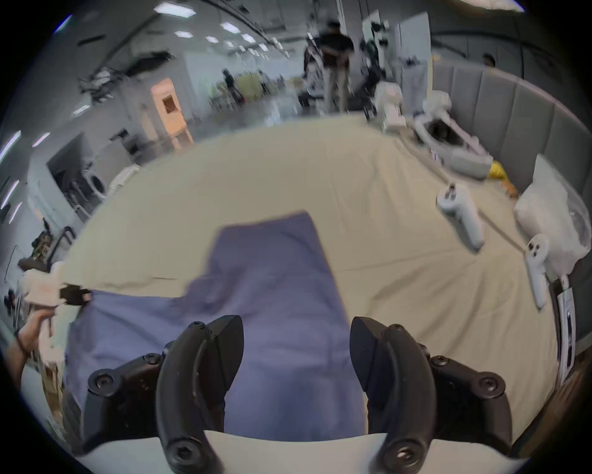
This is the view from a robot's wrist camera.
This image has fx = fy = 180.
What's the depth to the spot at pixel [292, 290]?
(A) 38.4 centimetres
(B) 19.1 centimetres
B
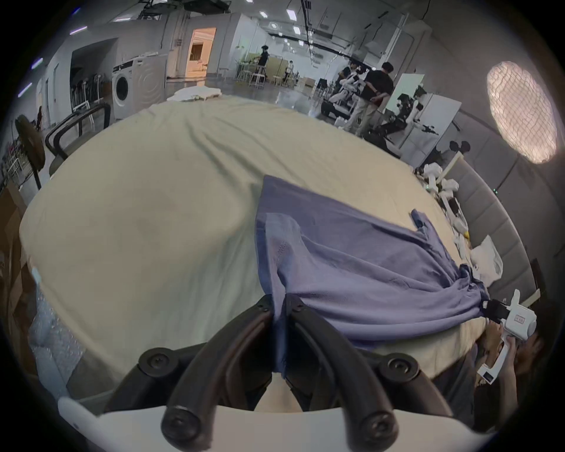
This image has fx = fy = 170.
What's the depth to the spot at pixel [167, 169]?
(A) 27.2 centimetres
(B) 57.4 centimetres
A
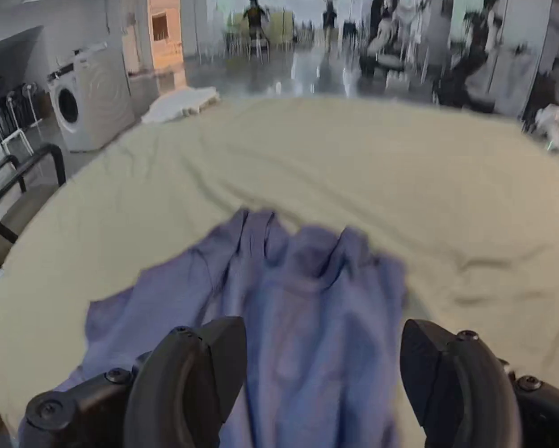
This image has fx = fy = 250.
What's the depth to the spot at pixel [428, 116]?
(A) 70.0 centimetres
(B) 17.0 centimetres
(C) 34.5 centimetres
A
